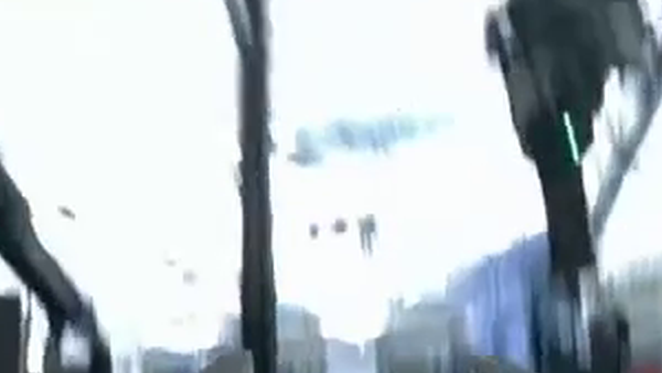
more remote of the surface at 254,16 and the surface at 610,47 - the surface at 254,16
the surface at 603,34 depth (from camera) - 47.7 centimetres
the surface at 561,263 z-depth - 70.8 centimetres
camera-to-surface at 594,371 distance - 71.9 centimetres
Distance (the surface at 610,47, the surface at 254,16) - 55.9 centimetres
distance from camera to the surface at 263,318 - 84.5 centimetres
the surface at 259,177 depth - 89.1 centimetres
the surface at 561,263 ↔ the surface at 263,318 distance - 34.6 centimetres
